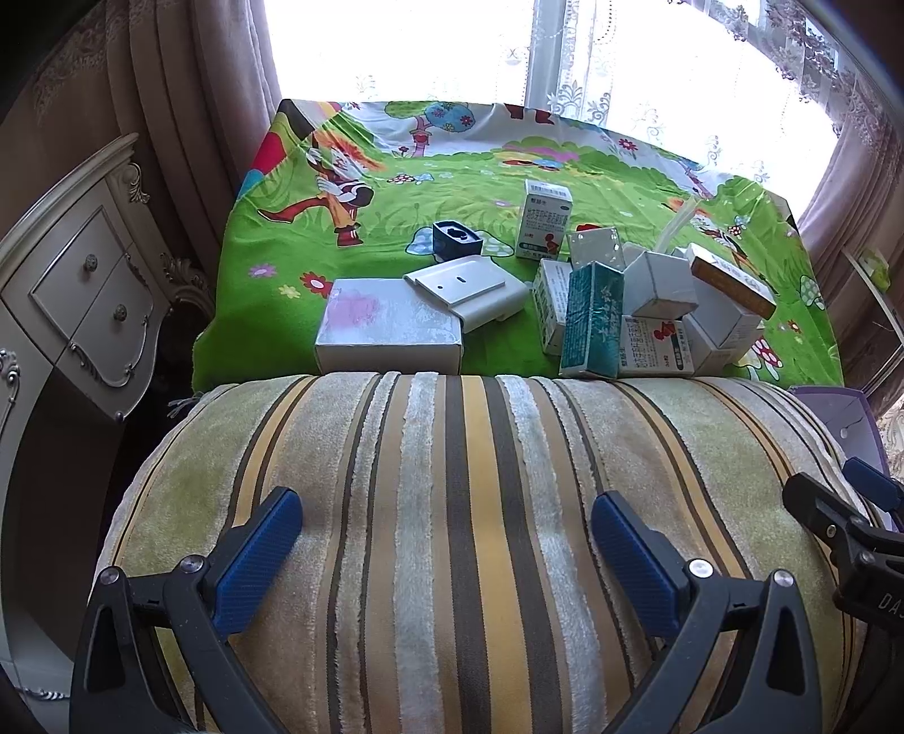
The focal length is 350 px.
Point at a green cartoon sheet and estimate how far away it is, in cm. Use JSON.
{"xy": [343, 192], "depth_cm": 37.2}
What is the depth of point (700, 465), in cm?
11.5
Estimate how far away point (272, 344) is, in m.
0.230
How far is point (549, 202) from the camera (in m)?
0.251
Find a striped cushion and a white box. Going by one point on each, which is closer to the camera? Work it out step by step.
Striped cushion: at (444, 592), depth ≈ 8.7 cm
White box: at (378, 324), depth ≈ 20.8 cm
Compare the depths: 8.7 < 20.8
Answer: striped cushion
